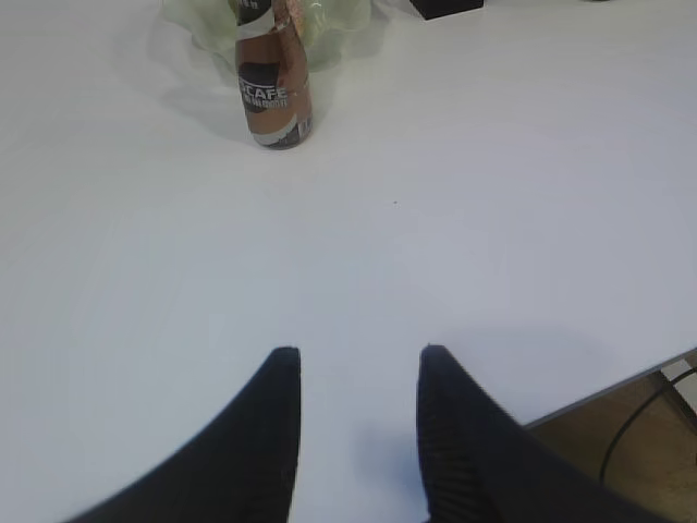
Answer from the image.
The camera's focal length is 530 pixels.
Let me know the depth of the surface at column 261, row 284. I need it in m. 0.390 meters
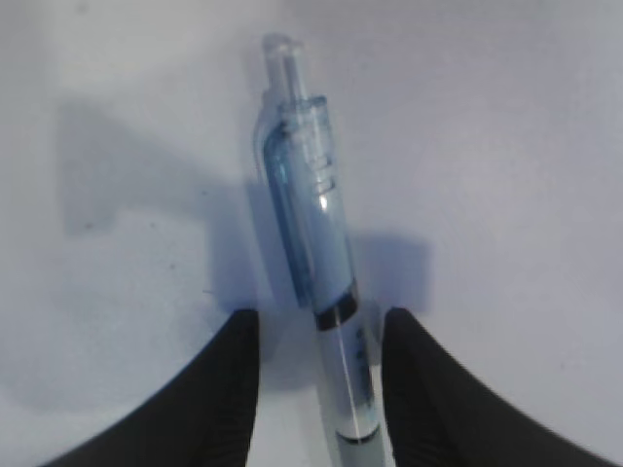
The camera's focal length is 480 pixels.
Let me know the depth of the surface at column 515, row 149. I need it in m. 0.110 meters
